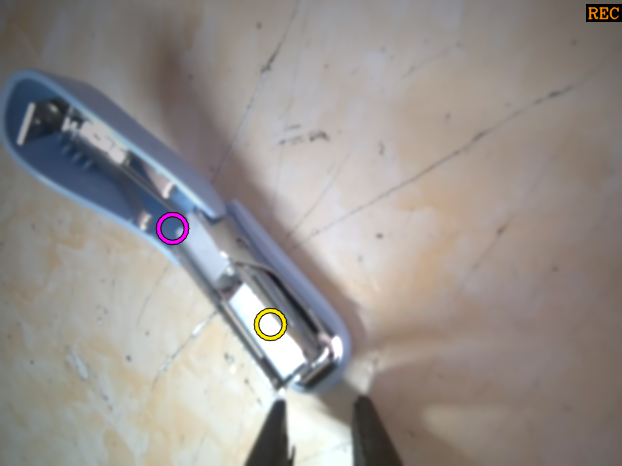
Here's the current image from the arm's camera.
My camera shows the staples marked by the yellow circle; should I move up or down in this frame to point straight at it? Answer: up
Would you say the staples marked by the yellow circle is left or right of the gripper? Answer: left
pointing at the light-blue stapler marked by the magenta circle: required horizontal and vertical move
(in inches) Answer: 1.6 in to the left; 1.7 in up
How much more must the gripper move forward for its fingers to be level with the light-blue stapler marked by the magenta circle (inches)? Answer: 1.1 in
